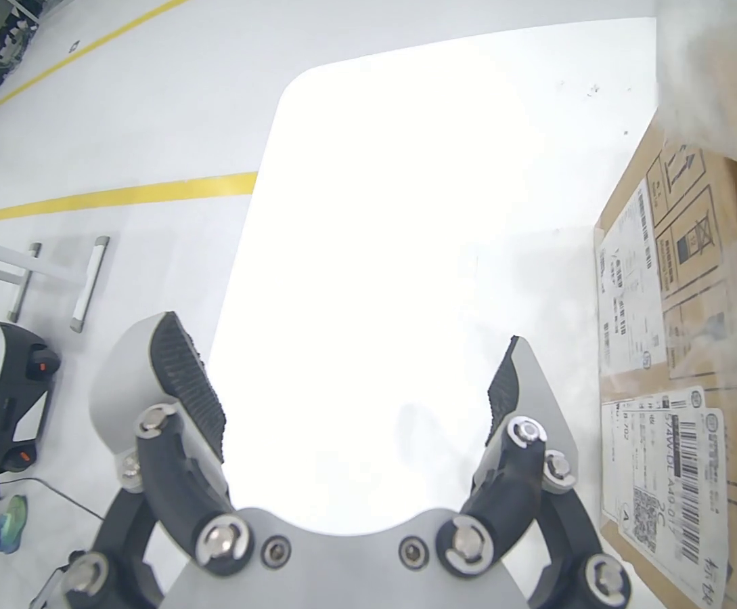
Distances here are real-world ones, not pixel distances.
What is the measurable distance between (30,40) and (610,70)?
499.1 centimetres

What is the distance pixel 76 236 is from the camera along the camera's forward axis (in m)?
1.561

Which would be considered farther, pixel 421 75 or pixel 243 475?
pixel 421 75

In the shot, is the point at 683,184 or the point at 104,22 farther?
the point at 104,22

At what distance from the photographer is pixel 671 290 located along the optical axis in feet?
0.494

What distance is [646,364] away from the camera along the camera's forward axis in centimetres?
17.1

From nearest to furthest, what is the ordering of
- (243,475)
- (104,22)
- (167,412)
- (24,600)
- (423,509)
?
(167,412) < (423,509) < (243,475) < (24,600) < (104,22)

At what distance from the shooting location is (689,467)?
0.411 feet

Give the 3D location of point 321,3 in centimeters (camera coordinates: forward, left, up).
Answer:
(141.9, 20.8, 133.1)

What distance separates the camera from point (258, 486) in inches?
12.06

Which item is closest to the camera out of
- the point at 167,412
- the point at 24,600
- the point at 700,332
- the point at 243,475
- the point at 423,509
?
the point at 167,412

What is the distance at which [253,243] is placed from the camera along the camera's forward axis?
391mm

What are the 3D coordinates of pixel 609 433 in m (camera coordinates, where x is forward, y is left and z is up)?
(0.218, -0.165, -0.088)

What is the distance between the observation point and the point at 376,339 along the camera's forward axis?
309 millimetres

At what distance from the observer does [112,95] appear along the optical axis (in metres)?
1.824

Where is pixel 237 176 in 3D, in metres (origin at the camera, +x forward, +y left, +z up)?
(1.281, 0.522, 0.512)

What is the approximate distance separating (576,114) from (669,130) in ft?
0.623

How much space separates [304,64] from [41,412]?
1.915m

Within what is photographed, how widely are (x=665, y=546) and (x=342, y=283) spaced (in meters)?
0.290

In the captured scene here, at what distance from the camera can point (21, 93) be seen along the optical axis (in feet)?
8.008

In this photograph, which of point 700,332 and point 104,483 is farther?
point 104,483

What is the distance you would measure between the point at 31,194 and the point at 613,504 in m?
2.989

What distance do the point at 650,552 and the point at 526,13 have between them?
1484 millimetres
